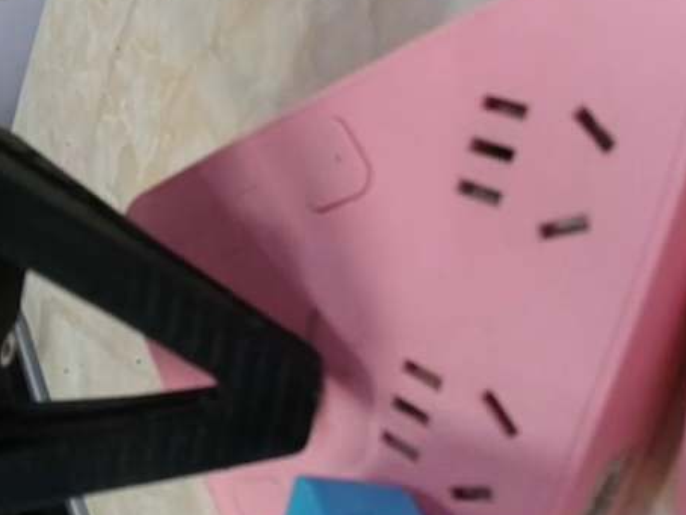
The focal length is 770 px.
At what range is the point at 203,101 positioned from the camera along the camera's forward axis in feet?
0.825

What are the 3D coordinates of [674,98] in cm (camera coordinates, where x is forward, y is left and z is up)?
(8.9, -4.1, 1.9)

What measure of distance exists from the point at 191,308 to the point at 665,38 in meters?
0.074

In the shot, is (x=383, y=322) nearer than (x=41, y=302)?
Yes

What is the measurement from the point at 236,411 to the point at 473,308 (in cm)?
3.8

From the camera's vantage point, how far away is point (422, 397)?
11.5cm

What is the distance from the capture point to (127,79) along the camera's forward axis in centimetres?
30.5

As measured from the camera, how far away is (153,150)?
0.281 metres

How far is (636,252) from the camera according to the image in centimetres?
9.3

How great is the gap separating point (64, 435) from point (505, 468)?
2.51 inches

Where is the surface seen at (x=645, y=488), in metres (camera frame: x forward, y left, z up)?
(0.121, -0.051, -0.039)

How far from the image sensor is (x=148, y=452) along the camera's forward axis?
0.110m

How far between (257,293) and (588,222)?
66mm

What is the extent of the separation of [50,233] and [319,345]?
4.9cm

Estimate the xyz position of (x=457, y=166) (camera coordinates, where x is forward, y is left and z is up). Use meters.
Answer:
(0.111, -0.017, 0.013)

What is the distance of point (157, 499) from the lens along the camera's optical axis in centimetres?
26.4

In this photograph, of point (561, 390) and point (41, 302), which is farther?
point (41, 302)

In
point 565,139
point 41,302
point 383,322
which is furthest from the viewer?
point 41,302

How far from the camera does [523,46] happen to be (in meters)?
0.104

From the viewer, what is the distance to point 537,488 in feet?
0.332

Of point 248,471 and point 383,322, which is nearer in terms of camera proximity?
point 383,322

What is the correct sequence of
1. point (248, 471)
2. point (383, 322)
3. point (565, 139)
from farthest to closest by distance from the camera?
1. point (248, 471)
2. point (383, 322)
3. point (565, 139)
